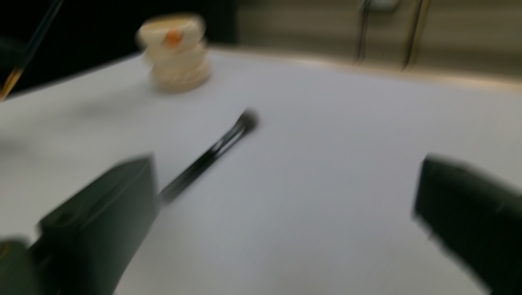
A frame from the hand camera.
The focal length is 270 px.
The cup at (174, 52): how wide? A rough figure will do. 97 millimetres
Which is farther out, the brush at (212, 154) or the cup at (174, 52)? the cup
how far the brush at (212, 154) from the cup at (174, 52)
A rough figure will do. 219 millimetres
